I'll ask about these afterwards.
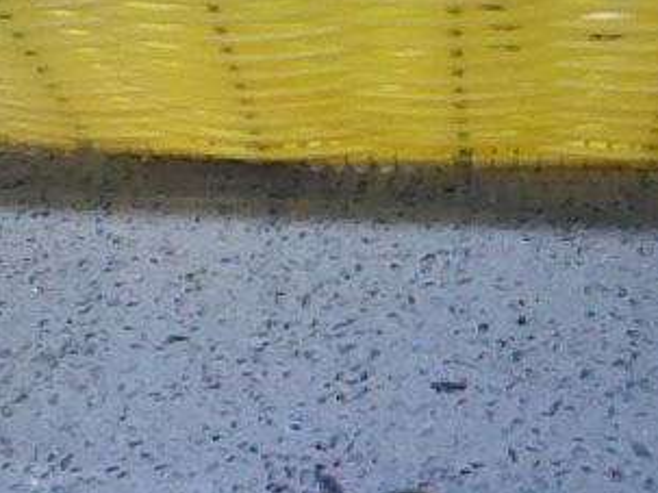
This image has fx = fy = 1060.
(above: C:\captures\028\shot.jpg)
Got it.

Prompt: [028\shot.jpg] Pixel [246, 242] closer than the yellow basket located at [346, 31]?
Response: No.

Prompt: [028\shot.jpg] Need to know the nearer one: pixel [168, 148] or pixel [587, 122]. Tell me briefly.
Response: The closer one is pixel [587, 122].

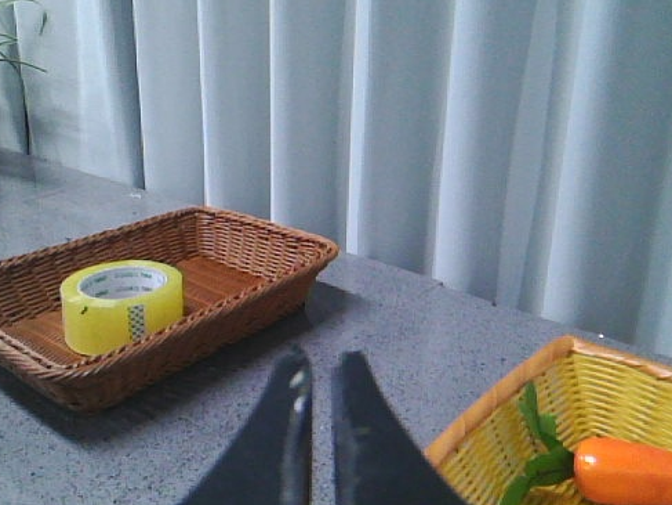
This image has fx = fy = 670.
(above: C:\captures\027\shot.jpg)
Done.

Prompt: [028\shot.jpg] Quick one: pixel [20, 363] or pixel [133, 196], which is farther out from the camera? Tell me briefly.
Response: Pixel [133, 196] sits farther back.

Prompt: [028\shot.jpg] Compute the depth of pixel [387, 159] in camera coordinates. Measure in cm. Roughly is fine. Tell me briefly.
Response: 25 centimeters, roughly.

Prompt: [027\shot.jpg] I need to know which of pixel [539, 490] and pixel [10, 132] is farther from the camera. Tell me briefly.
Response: Probably pixel [10, 132].

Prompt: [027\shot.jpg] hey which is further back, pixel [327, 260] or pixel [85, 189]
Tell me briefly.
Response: It's pixel [85, 189].

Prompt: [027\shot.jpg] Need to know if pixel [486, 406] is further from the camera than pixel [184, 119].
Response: No.

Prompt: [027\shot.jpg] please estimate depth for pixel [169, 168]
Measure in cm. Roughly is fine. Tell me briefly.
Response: 106 centimeters or so.

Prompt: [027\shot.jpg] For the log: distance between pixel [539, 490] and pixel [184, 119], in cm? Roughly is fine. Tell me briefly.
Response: I'd say 74 centimeters.

